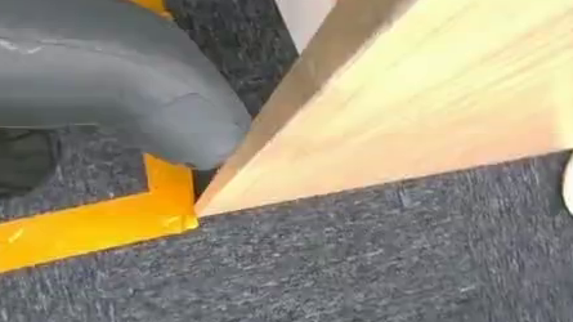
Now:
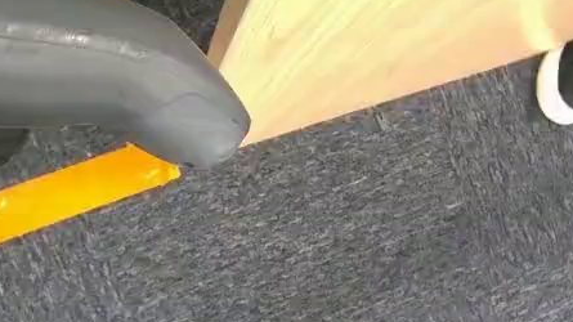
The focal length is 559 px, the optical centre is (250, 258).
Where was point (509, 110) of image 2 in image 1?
[533, 201]
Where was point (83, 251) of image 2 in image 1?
[91, 289]
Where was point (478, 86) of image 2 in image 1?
[504, 175]
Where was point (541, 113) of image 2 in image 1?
[565, 208]
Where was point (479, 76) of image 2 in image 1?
[507, 165]
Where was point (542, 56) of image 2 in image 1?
[571, 153]
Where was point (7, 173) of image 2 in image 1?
[29, 203]
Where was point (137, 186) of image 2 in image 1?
[153, 231]
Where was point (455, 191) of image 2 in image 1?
[469, 274]
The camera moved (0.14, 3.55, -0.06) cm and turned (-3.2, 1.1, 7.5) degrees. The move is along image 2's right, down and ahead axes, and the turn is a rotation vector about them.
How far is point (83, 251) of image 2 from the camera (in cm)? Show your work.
In image 1: (91, 289)
Lens distortion: small
Corrected for the turn = (91, 289) rotated by (3.2, -1.1, -7.5) degrees = (83, 279)
Shift in y = 279 - 251 = 28 px
Pixels from centre = 279 - 258 = 21 px
Depth = (focal length * move down - pixels from centre * move ahead) / shift = (559 * 3.55 - 21 * (-0.06)) / 28 = (1984.45 - (-1.26)) / 28 = 1985.71 / 28 = 70.9 cm
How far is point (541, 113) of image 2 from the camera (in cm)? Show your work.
In image 1: (565, 208)
Lens distortion: small
Corrected for the turn = (565, 208) rotated by (3.2, -1.1, -7.5) degrees = (542, 137)
Shift in y = 137 - 113 = 24 px
Pixels from centre = 137 - 258 = -121 px
Depth = (focal length * move down - pixels from centre * move ahead) / shift = (559 * 3.55 - (-121) * (-0.06)) / 24 = (1984.45 - 7.26) / 24 = 1977.19 / 24 = 82.4 cm
